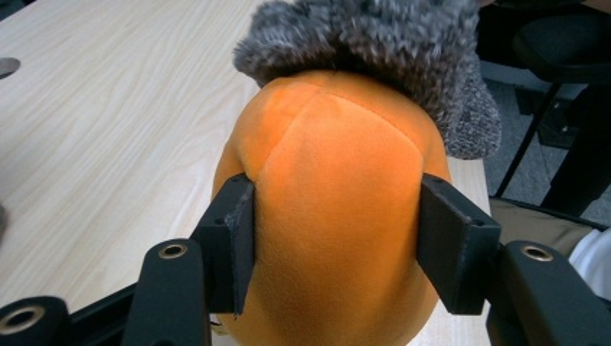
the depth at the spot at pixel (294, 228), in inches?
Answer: 3.3 in
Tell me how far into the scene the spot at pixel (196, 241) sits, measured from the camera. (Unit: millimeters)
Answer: 69 mm
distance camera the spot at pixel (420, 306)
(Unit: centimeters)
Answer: 9.8 cm
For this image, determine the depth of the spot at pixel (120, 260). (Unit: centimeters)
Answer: 21.3 cm
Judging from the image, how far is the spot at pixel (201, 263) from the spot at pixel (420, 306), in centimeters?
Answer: 7.1 cm
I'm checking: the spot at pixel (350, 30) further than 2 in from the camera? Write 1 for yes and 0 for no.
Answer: 1
